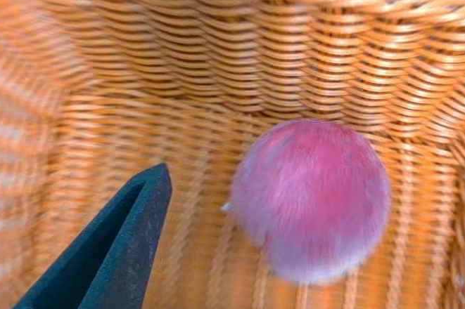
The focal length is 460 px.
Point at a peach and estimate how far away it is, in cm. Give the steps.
Pixel: (311, 200)
Endpoints: (264, 133), (363, 261)
Span in pixels = √((363 − 264)² + (261 − 133)²) = 162 px
Actual span ≈ 7.1 cm
Depth = focal length × actual span / span in pixels = 460 × 7.1 / 162 = 20.2 cm
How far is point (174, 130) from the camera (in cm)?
26.0
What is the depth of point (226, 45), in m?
0.218
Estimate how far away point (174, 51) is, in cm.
22.7
